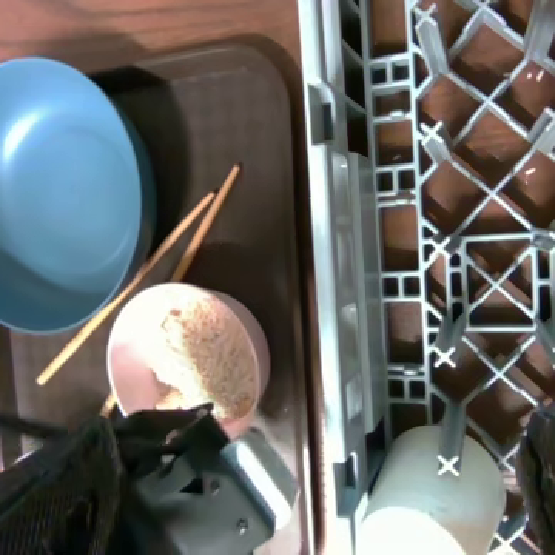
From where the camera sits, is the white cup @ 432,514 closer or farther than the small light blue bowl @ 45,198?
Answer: Closer
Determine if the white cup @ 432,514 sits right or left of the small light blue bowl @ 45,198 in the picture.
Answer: Right
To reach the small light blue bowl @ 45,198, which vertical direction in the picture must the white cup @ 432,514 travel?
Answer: Up
